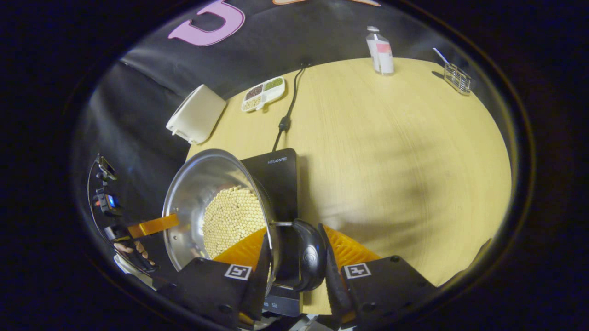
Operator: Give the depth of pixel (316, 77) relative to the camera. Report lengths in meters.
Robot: 0.374m, roughly.
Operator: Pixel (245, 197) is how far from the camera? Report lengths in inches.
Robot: I'd say 8.4in.
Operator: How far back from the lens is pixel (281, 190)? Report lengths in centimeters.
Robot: Looks like 20.1cm.
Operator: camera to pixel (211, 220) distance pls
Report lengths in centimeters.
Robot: 23.8cm, roughly.
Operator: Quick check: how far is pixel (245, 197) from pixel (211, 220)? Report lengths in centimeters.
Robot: Close to 11.0cm.
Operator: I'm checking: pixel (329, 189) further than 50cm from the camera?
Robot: no
